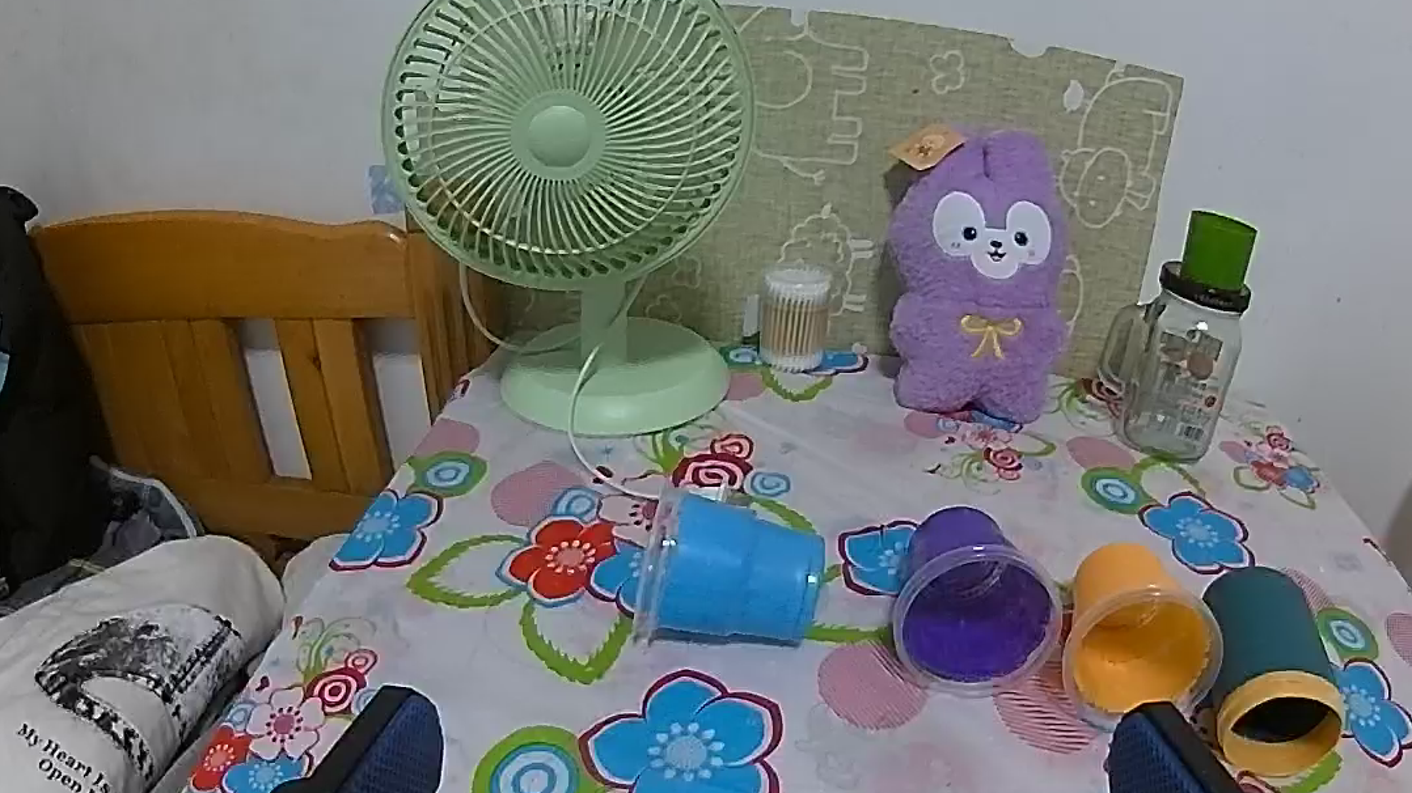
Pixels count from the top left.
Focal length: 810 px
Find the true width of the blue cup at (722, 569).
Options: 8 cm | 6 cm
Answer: 8 cm
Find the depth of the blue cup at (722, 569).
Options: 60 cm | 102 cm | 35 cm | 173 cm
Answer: 35 cm
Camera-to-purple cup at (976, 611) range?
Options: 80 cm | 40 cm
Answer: 40 cm
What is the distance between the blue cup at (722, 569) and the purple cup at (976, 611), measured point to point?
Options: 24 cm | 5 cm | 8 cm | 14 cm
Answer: 14 cm
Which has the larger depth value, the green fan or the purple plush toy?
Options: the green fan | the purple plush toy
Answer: the purple plush toy
